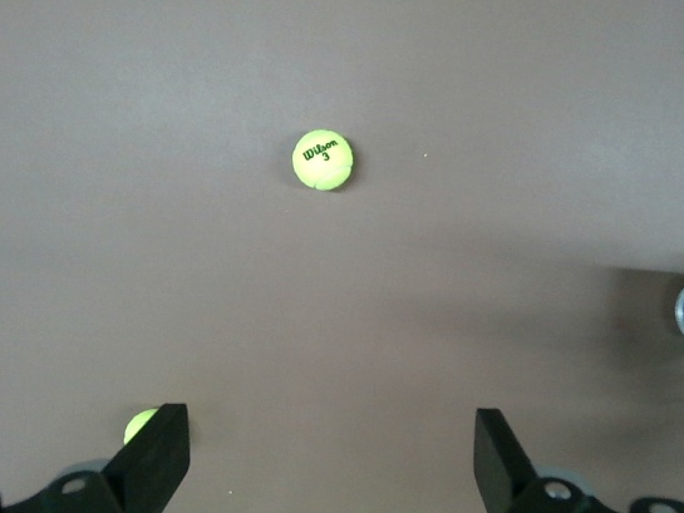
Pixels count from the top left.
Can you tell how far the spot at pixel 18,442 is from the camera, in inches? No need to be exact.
27 inches
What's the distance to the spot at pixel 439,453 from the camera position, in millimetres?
657 millimetres
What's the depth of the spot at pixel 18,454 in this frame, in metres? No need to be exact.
0.70 metres
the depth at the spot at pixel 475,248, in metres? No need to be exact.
0.60 metres
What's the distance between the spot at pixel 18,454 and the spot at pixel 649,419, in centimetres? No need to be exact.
87 centimetres
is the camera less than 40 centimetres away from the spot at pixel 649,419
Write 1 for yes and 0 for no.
0
